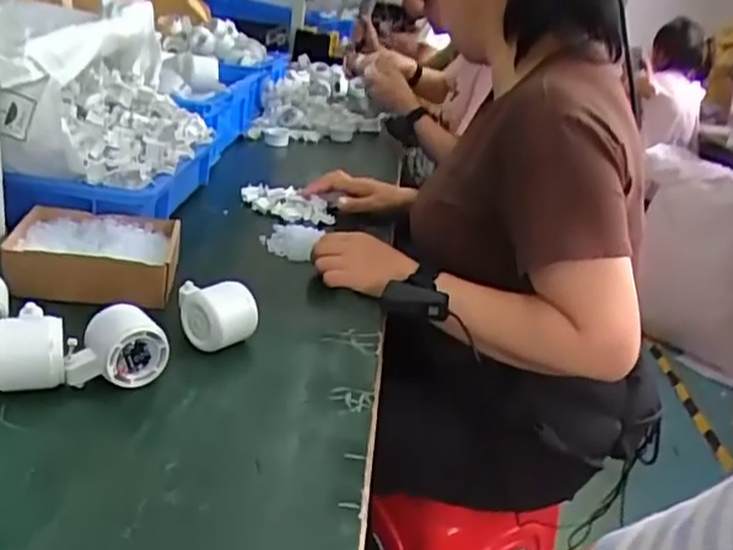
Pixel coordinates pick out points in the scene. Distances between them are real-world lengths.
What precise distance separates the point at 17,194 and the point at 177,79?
569mm

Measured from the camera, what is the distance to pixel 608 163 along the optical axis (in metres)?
0.760

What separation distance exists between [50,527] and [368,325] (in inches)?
15.37

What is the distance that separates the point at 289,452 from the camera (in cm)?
54.2

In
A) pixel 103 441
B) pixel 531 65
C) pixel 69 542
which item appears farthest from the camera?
pixel 531 65

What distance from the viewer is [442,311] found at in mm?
772

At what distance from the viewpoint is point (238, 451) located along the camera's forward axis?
20.75 inches

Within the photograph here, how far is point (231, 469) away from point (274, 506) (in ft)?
0.148

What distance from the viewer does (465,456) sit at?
87.2cm

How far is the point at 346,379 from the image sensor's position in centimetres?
64.0

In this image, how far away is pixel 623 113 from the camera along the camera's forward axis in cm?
84.8

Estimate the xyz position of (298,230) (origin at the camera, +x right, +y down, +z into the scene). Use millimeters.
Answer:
(-96, -63, 978)

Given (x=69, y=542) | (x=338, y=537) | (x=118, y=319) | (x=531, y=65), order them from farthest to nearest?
(x=531, y=65)
(x=118, y=319)
(x=338, y=537)
(x=69, y=542)

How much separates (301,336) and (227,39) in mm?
1952

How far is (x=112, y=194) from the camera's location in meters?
0.820

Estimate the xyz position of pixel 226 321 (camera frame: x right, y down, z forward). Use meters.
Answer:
(-0.133, 0.044, 0.653)

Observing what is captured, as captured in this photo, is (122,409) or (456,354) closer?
(122,409)

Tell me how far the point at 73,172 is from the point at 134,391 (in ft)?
1.223

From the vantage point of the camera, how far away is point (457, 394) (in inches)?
34.57

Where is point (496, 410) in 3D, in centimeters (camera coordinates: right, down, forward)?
(16.0, 16.8, 87.0)

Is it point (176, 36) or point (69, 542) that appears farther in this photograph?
point (176, 36)

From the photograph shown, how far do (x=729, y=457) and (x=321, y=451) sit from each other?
231.8 centimetres

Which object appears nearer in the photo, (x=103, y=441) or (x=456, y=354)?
(x=103, y=441)
